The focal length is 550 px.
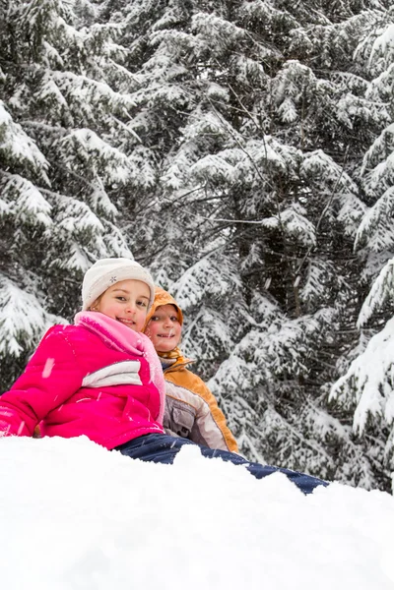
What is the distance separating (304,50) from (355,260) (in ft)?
13.8

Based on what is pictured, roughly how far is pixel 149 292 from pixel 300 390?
681 cm

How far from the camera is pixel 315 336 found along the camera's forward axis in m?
9.40

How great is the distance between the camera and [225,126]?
10.0 meters

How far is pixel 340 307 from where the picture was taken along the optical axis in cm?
987

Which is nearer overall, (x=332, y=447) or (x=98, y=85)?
(x=98, y=85)

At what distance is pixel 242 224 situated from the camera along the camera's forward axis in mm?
10539

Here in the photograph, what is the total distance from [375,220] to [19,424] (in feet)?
22.6

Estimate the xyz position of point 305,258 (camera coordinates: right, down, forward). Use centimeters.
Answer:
(194, -66, 984)

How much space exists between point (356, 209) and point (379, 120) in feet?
6.39

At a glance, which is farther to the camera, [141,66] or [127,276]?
[141,66]

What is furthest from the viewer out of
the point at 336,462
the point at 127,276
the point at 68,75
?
the point at 336,462

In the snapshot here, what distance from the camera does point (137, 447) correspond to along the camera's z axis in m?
2.27

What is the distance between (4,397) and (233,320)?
7492 millimetres

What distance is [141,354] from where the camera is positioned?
114 inches

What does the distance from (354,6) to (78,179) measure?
7597mm

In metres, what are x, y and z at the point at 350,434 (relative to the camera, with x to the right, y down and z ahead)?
(2.50, 2.28, 9.03)

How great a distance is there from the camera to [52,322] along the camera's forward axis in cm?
658

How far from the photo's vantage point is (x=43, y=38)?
7289mm

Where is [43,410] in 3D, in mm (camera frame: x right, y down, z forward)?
(-681, 515, 2457)

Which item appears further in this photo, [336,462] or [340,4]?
[340,4]

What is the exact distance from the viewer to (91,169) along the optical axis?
7664mm

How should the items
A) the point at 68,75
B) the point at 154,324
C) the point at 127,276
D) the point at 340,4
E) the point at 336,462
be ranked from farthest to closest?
the point at 340,4 > the point at 336,462 > the point at 68,75 > the point at 154,324 > the point at 127,276
